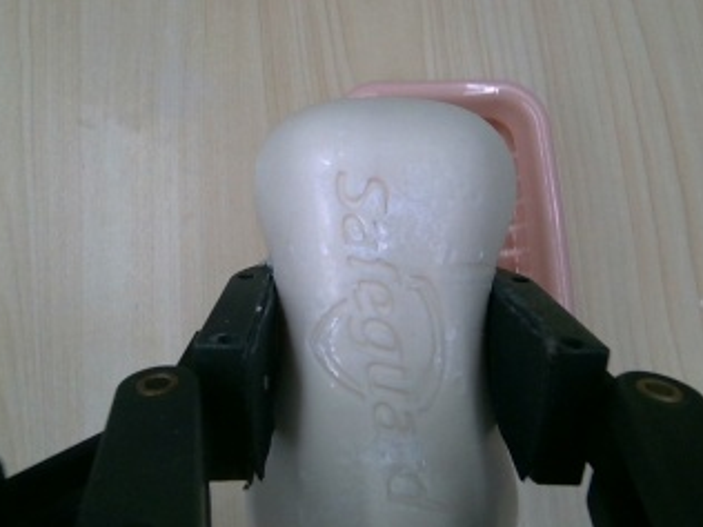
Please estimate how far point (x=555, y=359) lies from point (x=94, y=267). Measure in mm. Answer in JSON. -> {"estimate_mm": 189}
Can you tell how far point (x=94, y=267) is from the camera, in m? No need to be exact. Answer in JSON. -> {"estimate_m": 0.20}
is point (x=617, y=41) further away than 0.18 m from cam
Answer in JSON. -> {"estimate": true}
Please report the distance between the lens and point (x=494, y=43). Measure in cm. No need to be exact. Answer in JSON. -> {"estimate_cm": 23}
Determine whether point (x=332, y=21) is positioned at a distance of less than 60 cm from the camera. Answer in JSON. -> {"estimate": true}
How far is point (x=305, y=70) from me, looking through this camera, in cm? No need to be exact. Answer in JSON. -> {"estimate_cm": 22}
